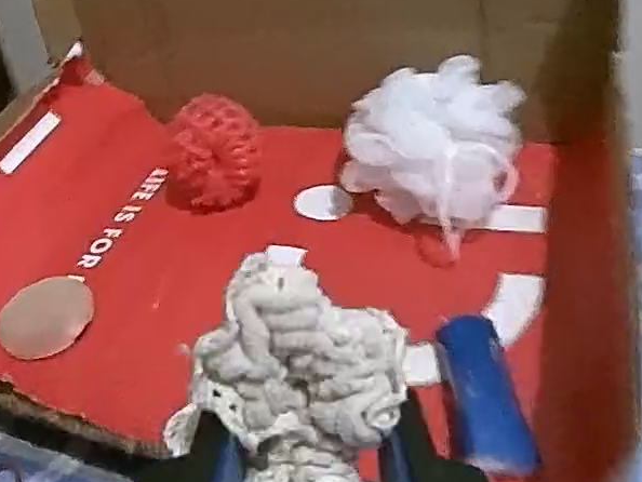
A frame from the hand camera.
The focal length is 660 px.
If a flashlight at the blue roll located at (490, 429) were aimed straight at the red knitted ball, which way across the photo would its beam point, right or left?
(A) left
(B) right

A

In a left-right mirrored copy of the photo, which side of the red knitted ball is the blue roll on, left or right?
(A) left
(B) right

A

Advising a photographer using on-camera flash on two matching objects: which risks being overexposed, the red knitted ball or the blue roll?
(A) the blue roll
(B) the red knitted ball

A

